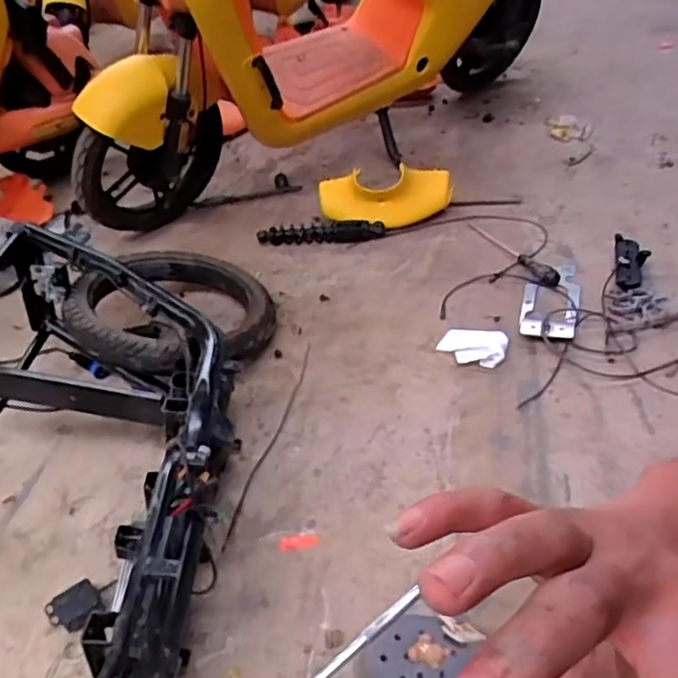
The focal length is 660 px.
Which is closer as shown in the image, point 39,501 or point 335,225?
point 39,501

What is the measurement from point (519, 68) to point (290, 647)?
2.040 m

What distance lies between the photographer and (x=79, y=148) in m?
1.369

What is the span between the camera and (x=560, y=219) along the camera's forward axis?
4.762 feet

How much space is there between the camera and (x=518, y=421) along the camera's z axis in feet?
3.270

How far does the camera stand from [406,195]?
4.766 ft

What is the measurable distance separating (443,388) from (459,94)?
53.95 inches

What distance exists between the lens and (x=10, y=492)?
3.354ft

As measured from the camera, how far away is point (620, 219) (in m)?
1.410

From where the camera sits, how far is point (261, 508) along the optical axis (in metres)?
0.937

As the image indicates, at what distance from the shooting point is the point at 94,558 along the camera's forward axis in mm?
895

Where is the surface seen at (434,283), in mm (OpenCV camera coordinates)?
(187, -109, 1282)

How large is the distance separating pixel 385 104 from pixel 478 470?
1061 millimetres

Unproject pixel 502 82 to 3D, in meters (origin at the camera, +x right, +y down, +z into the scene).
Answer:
(0.536, -0.842, 2.156)

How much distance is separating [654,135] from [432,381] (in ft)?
3.700

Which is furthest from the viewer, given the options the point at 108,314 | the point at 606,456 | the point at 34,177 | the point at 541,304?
the point at 34,177

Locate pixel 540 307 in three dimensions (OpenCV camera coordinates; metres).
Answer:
(0.366, -0.057, 1.184)

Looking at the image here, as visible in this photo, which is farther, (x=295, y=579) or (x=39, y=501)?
(x=39, y=501)

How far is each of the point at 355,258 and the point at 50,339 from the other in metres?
0.622

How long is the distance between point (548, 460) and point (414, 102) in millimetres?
1476

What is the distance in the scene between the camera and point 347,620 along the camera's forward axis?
2.531 feet

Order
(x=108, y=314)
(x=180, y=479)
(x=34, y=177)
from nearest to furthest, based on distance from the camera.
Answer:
(x=180, y=479)
(x=108, y=314)
(x=34, y=177)

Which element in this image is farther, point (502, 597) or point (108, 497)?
point (108, 497)
